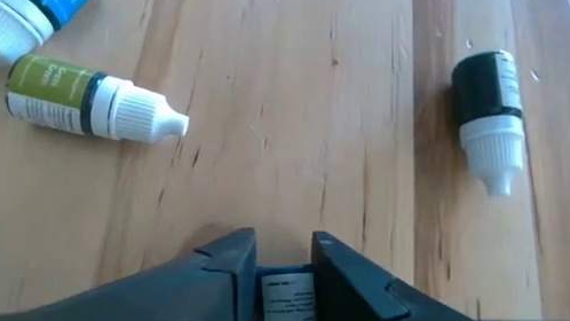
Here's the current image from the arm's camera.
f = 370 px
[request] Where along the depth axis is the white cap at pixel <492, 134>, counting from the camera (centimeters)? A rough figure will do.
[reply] It's about 11 centimeters away.
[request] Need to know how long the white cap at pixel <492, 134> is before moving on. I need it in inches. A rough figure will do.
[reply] 1 inch.
